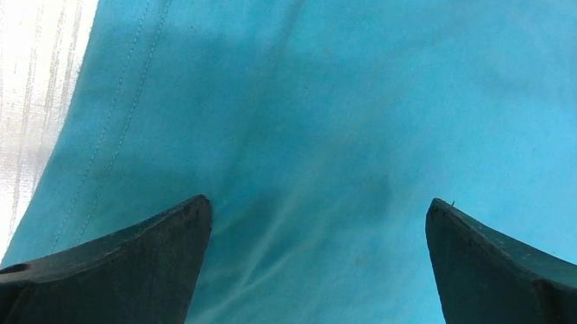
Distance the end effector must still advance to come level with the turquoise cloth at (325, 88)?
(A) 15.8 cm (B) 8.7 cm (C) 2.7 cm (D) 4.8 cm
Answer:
(D)
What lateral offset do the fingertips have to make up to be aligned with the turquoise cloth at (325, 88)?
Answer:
Right 0.3 cm.
